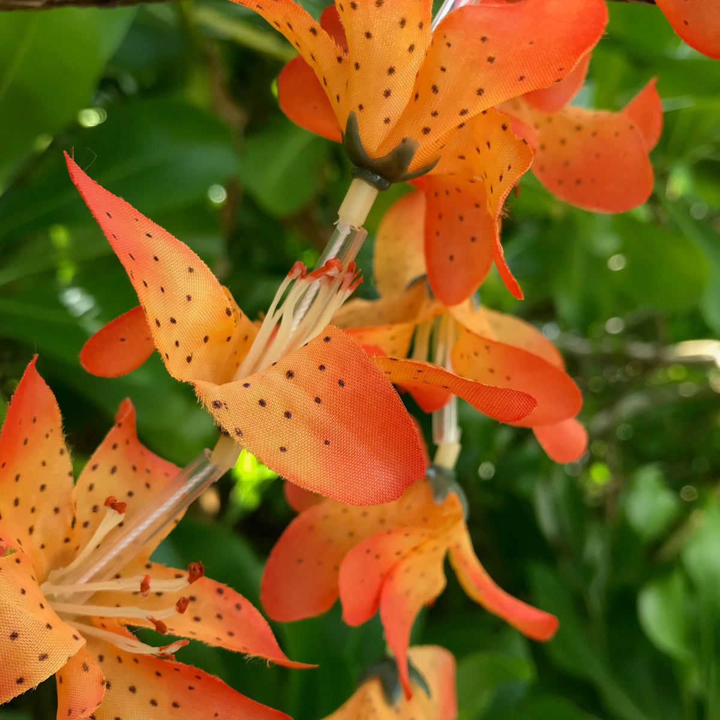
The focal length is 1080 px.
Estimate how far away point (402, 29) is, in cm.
21.9
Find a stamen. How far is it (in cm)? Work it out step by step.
Position in the image: (127, 641)
Edges: (65, 621), (176, 651)
Size in pixels = √((176 - 65)² + (651 - 621)²) = 115 px
Physical size ≈ 2.5 cm
Distance = focal length · physical size / size in pixels = 1080 · 2.5 / 115 = 23.5 cm
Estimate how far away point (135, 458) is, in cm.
25.8
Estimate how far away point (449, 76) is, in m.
0.22
